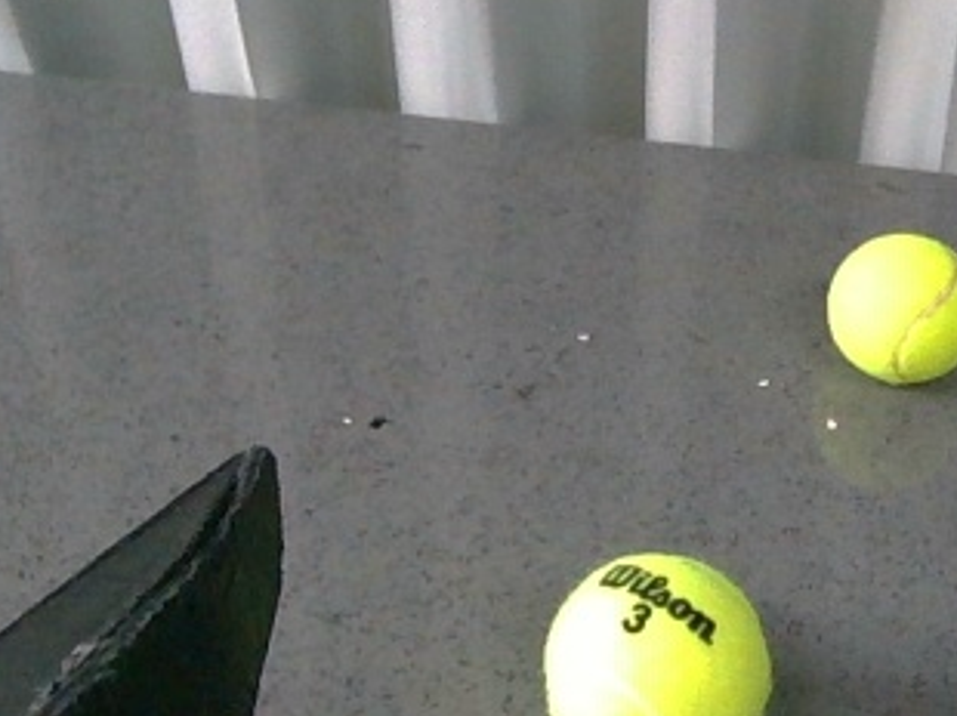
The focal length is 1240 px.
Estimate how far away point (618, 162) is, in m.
0.732
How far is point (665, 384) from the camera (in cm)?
54.9
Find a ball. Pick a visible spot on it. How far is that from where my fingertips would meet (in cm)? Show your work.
Where the fingertips would meet: at (770, 503), depth ≈ 10.2 cm
Ball: at (659, 671), depth ≈ 34.9 cm
Ahead = object depth − fingertip depth = 34.9 − 10.2 = 24.7 cm
Right of the fingertips ≈ -1.0 cm
Down from the fingertips ≈ 10.0 cm
Straight-line distance = √(ahead² + right² + down²) = √(24.7² + (-1.0)² + 10.0²) = 26.7 cm
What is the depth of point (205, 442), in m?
0.503
